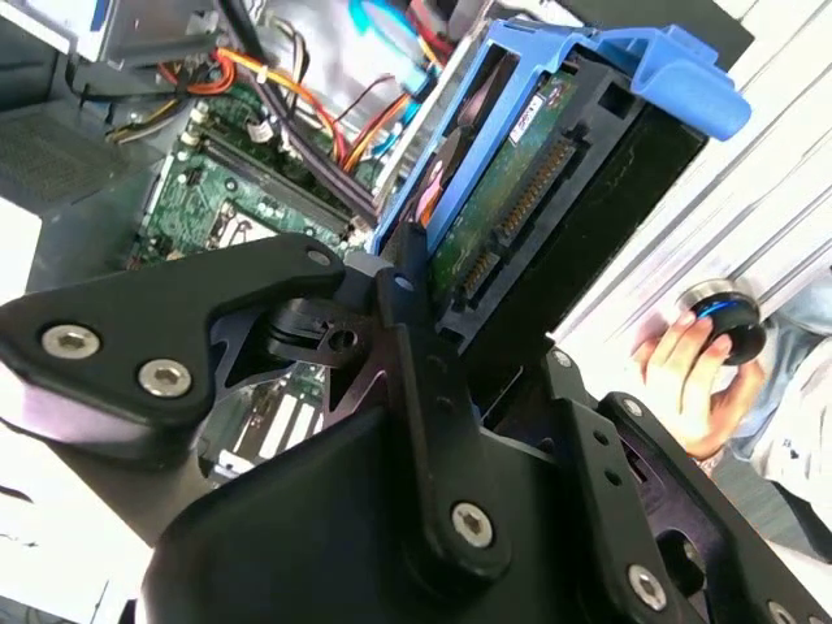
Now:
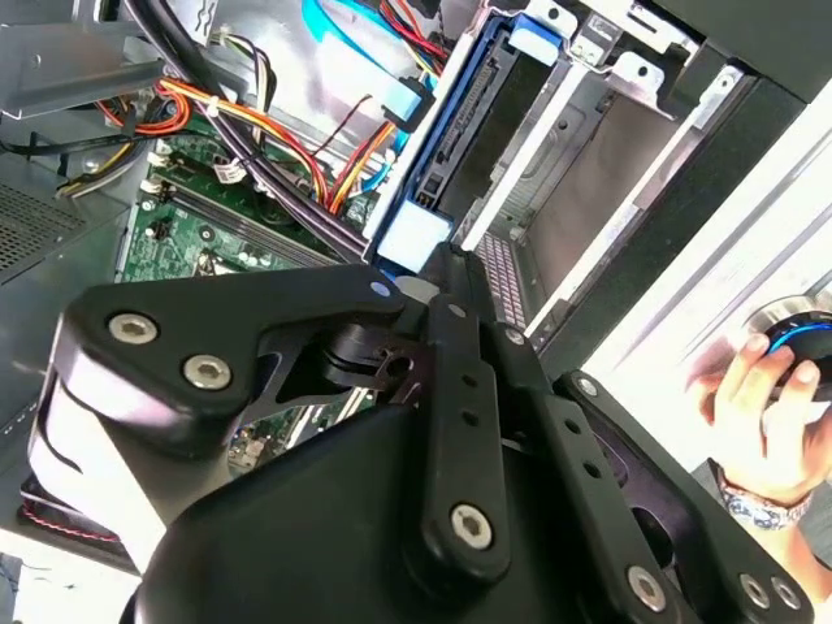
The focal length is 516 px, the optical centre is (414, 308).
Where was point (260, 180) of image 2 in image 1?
[287, 139]
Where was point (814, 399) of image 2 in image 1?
[724, 364]
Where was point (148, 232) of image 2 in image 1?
[181, 178]
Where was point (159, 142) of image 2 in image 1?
[200, 101]
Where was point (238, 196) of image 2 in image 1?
[264, 154]
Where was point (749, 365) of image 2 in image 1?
[679, 336]
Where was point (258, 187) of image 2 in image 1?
[282, 147]
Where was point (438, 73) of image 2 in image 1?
[443, 64]
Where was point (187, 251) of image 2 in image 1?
[212, 199]
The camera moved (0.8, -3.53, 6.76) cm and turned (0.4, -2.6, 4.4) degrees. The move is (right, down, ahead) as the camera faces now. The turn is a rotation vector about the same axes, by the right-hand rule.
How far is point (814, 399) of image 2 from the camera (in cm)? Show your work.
In image 1: (724, 364)
Lens distortion: small
Without the rotation = (724, 364) rotated by (-0.4, 2.6, -4.4) degrees = (761, 344)
Shift in y = 344 − 399 = -55 px
Pixels from centre = 344 − 308 = 36 px
Depth = (focal length × move down − pixels from centre × move ahead) / shift = (516 × (-3.53) − 36 × 6.76) / (-55) = (-1821.48 − 243.36) / (-55) = -2064.84 / (-55) = 37.5 cm
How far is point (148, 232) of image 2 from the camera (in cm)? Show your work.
In image 1: (181, 178)
Lens distortion: small
Without the rotation = (181, 178) rotated by (-0.4, 2.6, -4.4) degrees = (200, 201)
Shift in x = 200 − 148 = 52 px
Pixels from centre = 200 − 414 = -214 px
Depth = (focal length × move right − pixels from centre × move ahead) / shift = (516 × 0.8 − (-214) × 6.76) / 52 = (412.8 − (-1446.64)) / 52 = 1859.44 / 52 = 35.8 cm
